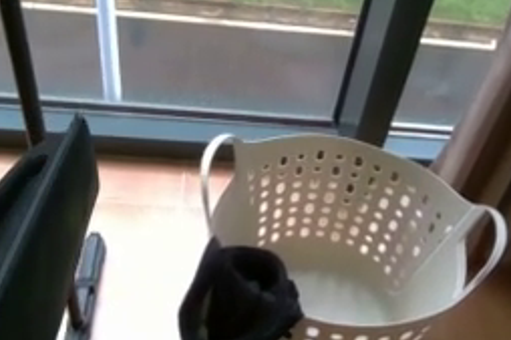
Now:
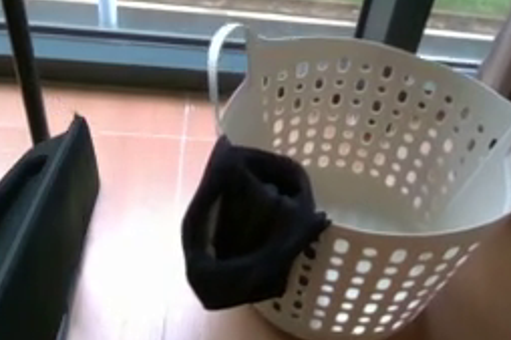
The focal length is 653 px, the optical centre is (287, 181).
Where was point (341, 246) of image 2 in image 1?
[312, 332]
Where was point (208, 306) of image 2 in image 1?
out of view
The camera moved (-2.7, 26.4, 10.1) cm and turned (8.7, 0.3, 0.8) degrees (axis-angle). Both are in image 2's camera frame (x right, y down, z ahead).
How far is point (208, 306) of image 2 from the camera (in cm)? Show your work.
Same point in image 1: out of view, so can't triangulate
Depth ≈ 77.0 cm
